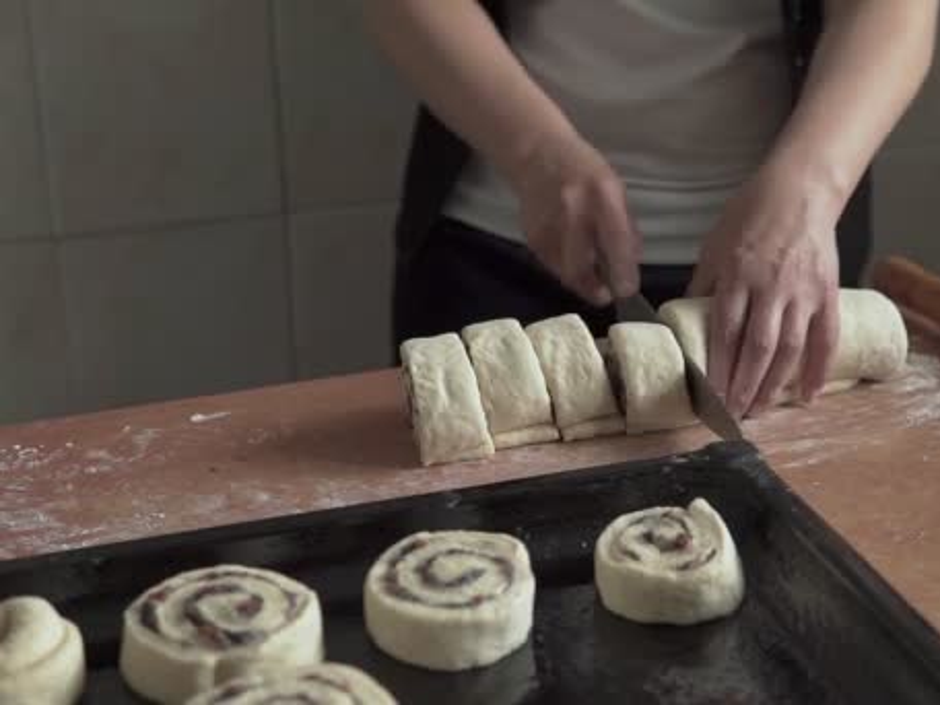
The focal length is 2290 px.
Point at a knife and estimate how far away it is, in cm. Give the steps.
Location: (691, 374)
Endpoints: (625, 297), (739, 440)
Apparent span = sqrt((739 - 625)^2 + (440 - 297)^2) = 183 px
True span ≈ 11.7 cm
Distance = focal length * true span / apparent span = 2290 * 11.7 / 183 = 146.4 cm
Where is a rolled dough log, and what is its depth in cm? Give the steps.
Location: (852, 351)
Endpoints: (658, 316), (908, 343)
Apparent span = sqrt((908 - 658)^2 + (343 - 316)^2) = 251 px
True span ≈ 17.1 cm
Distance = focal length * true span / apparent span = 2290 * 17.1 / 251 = 156.0 cm
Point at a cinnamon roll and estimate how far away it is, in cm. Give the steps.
Location: (450, 598)
Endpoints: (365, 611), (534, 588)
Apparent span = sqrt((534 - 365)^2 + (611 - 588)^2) = 171 px
True span ≈ 9.3 cm
Distance = focal length * true span / apparent span = 2290 * 9.3 / 171 = 124.5 cm
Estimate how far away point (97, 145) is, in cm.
200.0
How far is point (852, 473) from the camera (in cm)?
145.5
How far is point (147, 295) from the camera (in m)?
2.071
